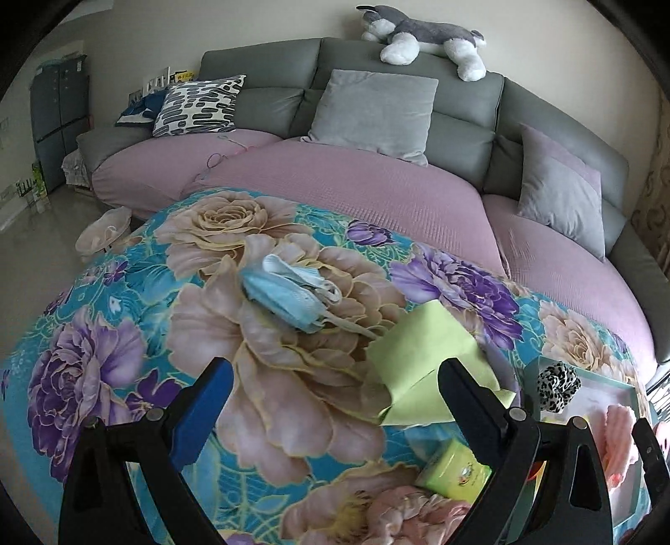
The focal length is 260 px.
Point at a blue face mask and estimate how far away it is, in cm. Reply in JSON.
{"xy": [296, 294], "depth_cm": 24.8}
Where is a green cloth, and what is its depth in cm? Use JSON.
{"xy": [408, 356], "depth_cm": 15.5}
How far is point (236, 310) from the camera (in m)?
0.253
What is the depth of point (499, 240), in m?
0.529
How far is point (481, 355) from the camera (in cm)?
20.6
